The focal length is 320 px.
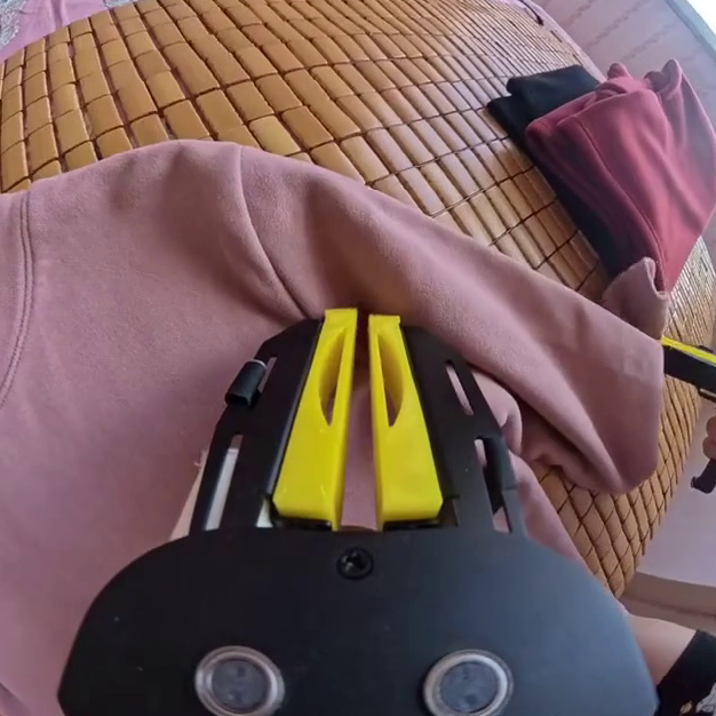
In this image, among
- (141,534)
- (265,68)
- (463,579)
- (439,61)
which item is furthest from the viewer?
(439,61)

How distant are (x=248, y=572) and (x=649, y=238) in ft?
1.316

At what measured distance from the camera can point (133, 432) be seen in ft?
0.470

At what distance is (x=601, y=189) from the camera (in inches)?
9.47

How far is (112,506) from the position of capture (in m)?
0.135

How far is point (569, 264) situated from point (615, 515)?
290 millimetres

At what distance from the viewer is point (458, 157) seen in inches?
9.78

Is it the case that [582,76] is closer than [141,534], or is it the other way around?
[141,534]

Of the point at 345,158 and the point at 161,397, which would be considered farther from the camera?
the point at 345,158

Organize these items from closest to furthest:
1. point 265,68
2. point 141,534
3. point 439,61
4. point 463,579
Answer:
point 463,579 → point 141,534 → point 265,68 → point 439,61

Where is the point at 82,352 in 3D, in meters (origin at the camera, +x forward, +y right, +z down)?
(0.133, -0.144, 0.003)

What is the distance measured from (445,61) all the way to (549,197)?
0.211 m

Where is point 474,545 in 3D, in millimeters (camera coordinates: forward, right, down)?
(53, 21, 35)

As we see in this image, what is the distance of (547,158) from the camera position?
0.263 meters

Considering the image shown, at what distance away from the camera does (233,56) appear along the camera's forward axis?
18.4 centimetres

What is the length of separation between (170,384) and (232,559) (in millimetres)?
125

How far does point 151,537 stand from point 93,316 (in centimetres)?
12.1

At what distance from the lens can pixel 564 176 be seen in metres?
0.264

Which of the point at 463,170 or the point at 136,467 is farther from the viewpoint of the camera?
the point at 463,170

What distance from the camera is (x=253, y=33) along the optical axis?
18.9cm

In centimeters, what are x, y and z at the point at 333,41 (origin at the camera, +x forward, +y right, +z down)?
(21.6, -2.8, -30.7)

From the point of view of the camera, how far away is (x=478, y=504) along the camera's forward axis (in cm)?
6.5

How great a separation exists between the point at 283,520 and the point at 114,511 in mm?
141
